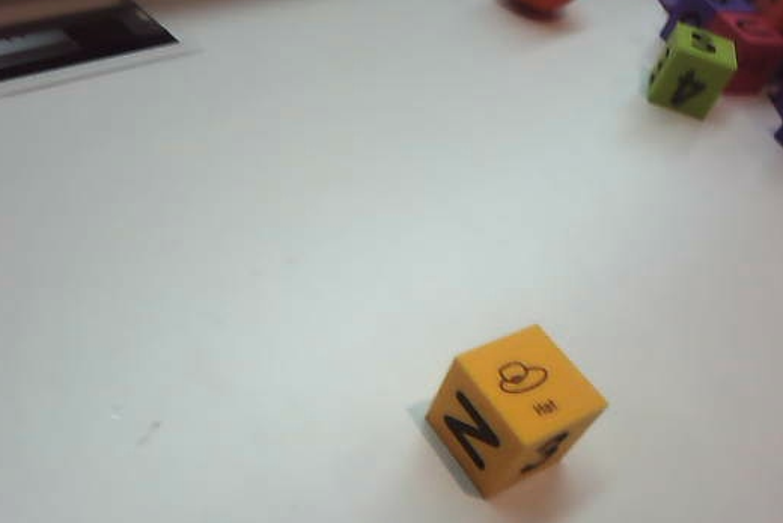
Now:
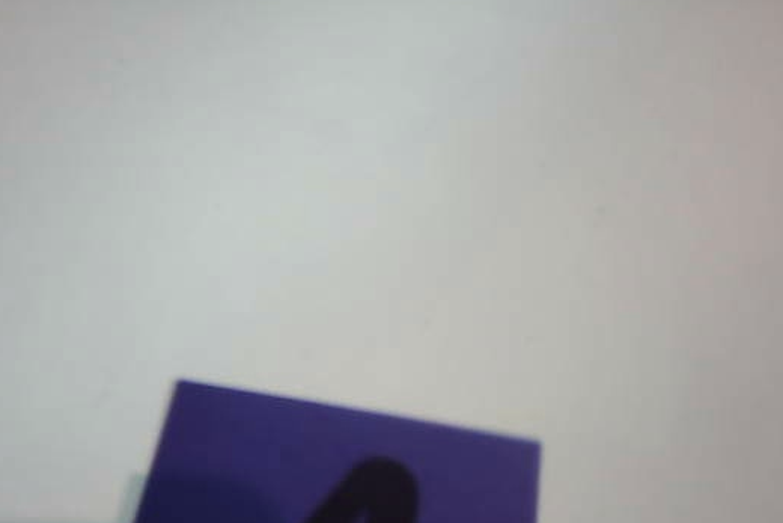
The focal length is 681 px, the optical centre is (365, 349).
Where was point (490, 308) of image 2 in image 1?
[592, 336]
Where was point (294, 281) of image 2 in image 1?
[488, 306]
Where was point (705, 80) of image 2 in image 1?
[714, 253]
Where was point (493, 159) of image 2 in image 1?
[593, 270]
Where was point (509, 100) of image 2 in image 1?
[601, 246]
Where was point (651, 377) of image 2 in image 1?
[684, 384]
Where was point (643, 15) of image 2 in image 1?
[677, 218]
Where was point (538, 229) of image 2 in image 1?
[618, 306]
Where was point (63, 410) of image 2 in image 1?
[378, 339]
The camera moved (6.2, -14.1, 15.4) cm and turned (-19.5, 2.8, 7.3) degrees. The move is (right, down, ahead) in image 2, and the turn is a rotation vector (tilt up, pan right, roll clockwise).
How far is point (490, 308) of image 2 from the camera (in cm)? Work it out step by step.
In image 1: (592, 336)
Lens distortion: small
Without the rotation = (592, 336) rotated by (19.5, -2.8, -7.3) degrees = (552, 66)
Parallax in y = 66 - 308 = -242 px
Pixels from centre = 66 - 349 = -283 px
Depth = (focal length * move down - pixels from centre * move ahead) / parallax = (681 * (-14.1) - (-283) * 15.4) / (-242) = (-9602.1 - (-4358.2)) / (-242) = -5243.9 / (-242) = 21.7 cm
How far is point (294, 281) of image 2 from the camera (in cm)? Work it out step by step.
In image 1: (488, 306)
Lens distortion: small
Without the rotation = (488, 306) rotated by (19.5, -2.8, -7.3) degrees = (440, 45)
Parallax in y = 45 - 281 = -236 px
Pixels from centre = 45 - 349 = -304 px
Depth = (focal length * move down - pixels from centre * move ahead) / parallax = (681 * (-14.1) - (-304) * 15.4) / (-236) = (-9602.1 - (-4681.6)) / (-236) = -4920.5 / (-236) = 20.8 cm
